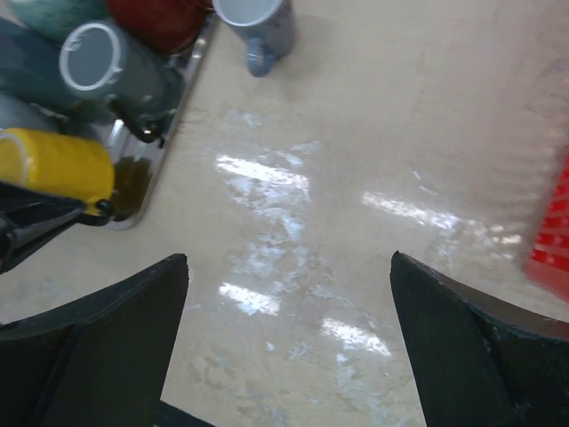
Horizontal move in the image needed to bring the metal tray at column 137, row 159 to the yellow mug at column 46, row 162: left.
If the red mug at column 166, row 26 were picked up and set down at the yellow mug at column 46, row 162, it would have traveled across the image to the left.
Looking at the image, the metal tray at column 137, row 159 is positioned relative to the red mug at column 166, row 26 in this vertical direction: down.
